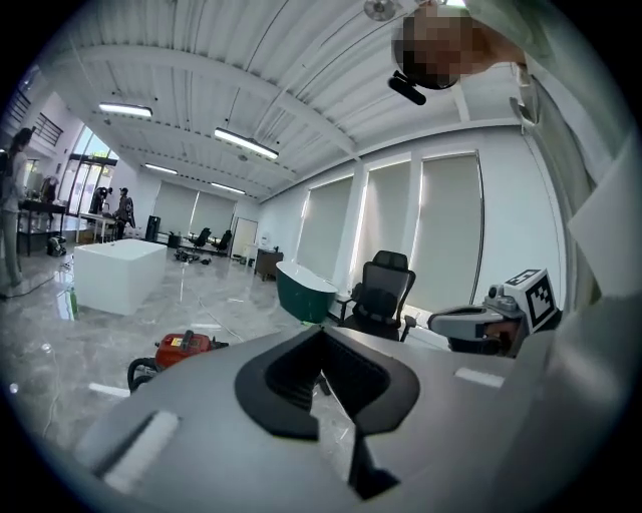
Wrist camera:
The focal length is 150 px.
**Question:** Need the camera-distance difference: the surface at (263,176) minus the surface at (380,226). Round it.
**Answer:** Roughly 2.1 m.

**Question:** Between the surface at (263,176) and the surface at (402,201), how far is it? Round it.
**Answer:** Roughly 4.1 m.

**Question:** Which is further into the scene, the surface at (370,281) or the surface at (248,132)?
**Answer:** The surface at (248,132).

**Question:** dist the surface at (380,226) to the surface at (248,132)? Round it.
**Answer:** Roughly 2.9 m.

